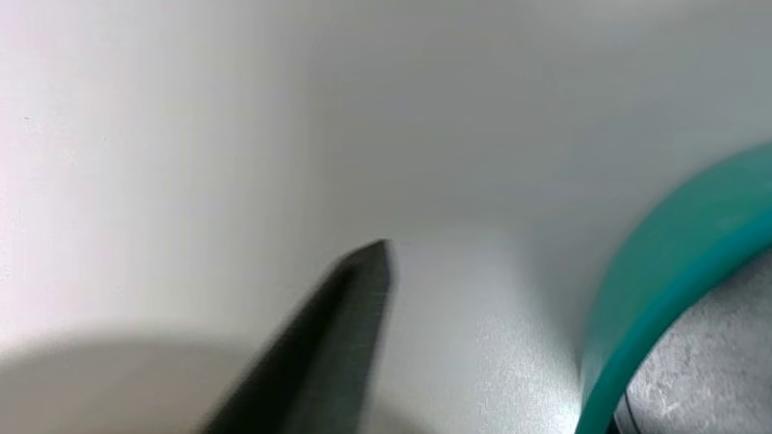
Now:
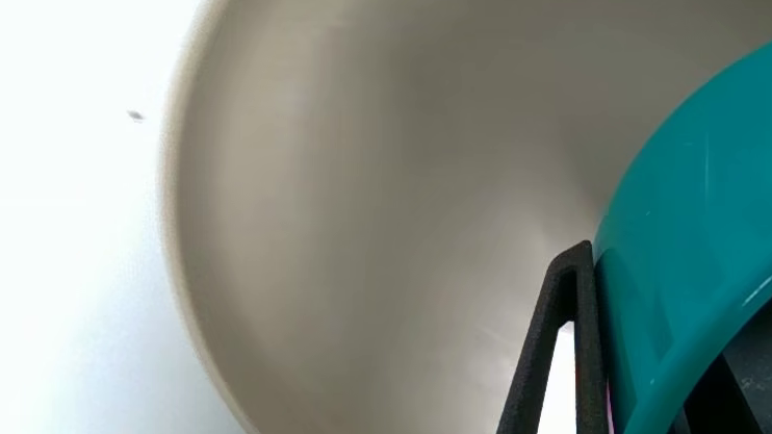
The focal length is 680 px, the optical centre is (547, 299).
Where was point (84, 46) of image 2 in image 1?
out of view
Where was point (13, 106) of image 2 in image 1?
out of view
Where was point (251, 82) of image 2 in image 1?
out of view
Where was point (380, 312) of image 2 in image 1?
out of view
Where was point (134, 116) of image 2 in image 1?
out of view
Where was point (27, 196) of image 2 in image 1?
out of view
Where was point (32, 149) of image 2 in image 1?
out of view
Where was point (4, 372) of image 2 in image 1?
out of view
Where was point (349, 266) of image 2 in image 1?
out of view
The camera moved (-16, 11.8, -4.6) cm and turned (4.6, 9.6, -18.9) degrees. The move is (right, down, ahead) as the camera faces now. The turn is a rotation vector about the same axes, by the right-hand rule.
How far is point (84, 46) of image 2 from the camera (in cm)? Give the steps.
Same point in image 1: out of view, so can't triangulate
Estimated depth ≈ 20.1 cm
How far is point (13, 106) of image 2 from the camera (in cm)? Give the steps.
Same point in image 1: out of view, so can't triangulate
Estimated depth ≈ 20.3 cm
